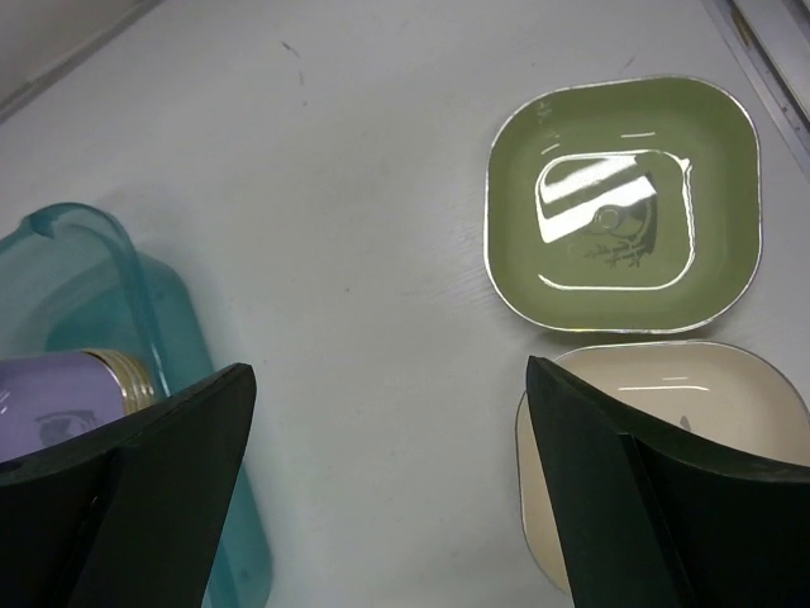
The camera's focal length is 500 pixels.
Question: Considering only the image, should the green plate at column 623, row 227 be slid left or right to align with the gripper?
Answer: left

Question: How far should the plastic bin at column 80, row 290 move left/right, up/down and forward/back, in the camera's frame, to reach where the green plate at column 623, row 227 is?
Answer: right by 0.421 m; up by 0.034 m; back by 0.135 m

